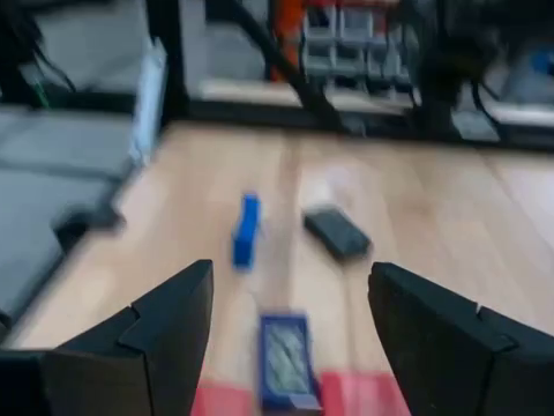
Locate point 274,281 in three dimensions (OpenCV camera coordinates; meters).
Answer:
(-0.003, 0.059, 0.303)

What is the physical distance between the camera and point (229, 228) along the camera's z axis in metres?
0.35

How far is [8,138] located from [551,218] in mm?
2659

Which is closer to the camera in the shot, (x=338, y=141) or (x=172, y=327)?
(x=172, y=327)

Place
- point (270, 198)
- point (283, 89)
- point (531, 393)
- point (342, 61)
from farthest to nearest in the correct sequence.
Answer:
1. point (342, 61)
2. point (283, 89)
3. point (270, 198)
4. point (531, 393)

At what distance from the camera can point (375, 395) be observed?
0.21 meters

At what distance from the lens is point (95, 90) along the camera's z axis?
552 millimetres

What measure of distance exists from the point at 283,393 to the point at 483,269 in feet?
0.70

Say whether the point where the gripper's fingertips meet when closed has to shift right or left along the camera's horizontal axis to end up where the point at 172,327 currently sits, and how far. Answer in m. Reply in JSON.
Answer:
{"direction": "left", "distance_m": 0.023}

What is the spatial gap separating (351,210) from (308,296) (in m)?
0.13

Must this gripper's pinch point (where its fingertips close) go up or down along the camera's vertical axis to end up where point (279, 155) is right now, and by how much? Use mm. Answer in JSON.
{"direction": "up", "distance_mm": 86}

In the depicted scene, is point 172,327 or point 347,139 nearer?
point 172,327

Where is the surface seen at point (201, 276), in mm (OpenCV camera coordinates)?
(-19, 17, 90)

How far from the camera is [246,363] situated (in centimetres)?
24.3

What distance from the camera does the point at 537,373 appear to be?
52 millimetres

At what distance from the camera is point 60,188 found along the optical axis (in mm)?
1798

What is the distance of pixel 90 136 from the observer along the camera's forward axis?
2262 millimetres

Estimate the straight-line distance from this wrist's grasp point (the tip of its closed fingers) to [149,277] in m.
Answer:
0.22

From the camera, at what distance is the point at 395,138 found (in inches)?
20.40

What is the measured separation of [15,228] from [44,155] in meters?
0.67

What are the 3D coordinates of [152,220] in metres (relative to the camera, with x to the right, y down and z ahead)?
(-0.120, 0.012, 0.354)

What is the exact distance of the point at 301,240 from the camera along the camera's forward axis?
0.34 metres

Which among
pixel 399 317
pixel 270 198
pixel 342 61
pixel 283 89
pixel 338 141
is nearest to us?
pixel 399 317

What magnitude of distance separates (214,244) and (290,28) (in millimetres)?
2194

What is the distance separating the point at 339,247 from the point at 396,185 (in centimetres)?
15.1

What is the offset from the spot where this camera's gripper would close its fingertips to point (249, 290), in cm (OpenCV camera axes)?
(-2.5, 4.5, 18.3)
